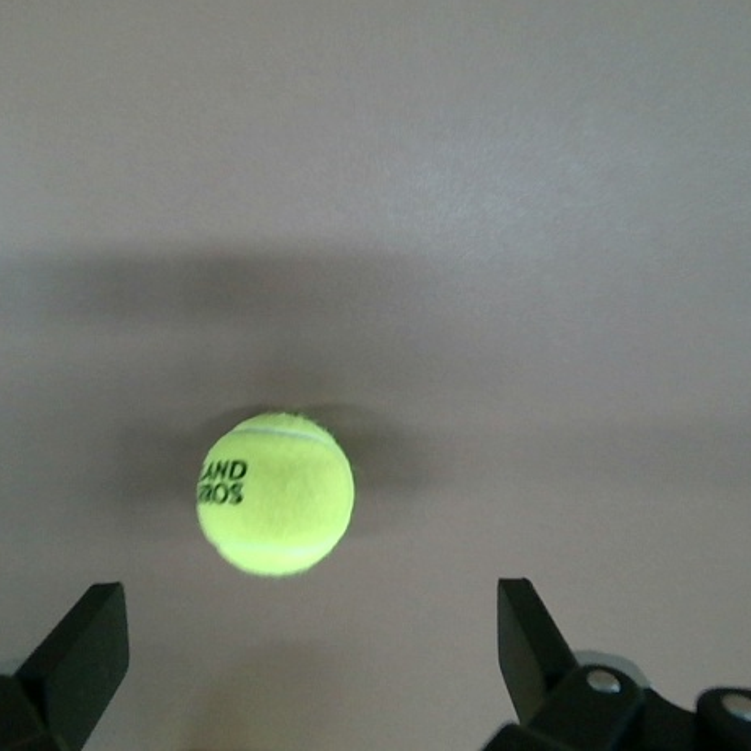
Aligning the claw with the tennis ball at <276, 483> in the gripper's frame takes 1.9 cm to the left and 0.2 cm up.
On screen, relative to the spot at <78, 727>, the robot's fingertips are higher.
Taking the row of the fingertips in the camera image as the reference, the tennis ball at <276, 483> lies above it.
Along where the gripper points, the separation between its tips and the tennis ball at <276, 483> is 8.9 cm.
